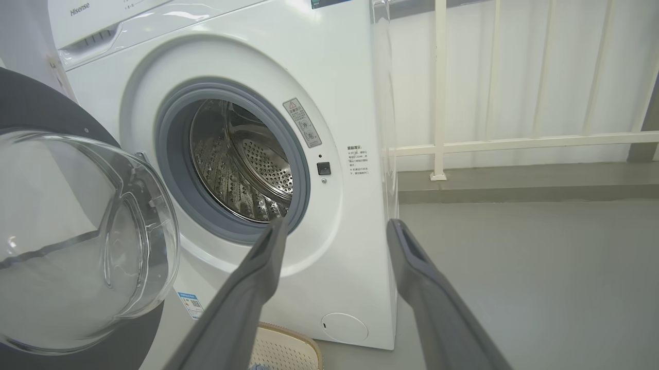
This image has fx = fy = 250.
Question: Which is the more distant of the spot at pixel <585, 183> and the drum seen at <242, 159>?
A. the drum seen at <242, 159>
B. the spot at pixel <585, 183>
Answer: B.

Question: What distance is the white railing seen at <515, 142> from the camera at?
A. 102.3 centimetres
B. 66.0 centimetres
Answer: A.

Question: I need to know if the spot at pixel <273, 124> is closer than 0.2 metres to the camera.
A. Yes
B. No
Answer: B.

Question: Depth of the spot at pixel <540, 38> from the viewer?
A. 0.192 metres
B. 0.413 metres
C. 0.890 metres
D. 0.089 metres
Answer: C.

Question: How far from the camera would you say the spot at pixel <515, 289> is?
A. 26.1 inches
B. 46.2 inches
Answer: A.

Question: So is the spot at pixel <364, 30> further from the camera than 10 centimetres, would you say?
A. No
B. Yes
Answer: B.

